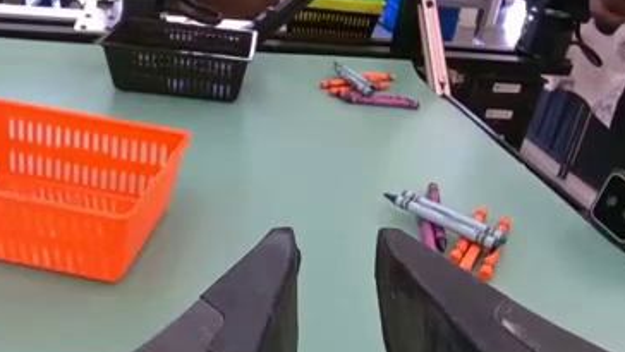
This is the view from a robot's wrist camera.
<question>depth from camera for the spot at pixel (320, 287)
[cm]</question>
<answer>Approximately 33.1 cm.</answer>
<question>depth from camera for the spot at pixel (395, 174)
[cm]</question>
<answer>Approximately 47.9 cm.</answer>
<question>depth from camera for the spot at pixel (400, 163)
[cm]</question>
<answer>Approximately 50.2 cm.</answer>
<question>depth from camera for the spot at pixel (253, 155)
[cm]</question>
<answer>Approximately 46.5 cm.</answer>
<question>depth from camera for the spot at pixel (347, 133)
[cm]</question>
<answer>Approximately 54.2 cm.</answer>
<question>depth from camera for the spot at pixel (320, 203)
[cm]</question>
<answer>Approximately 41.6 cm.</answer>
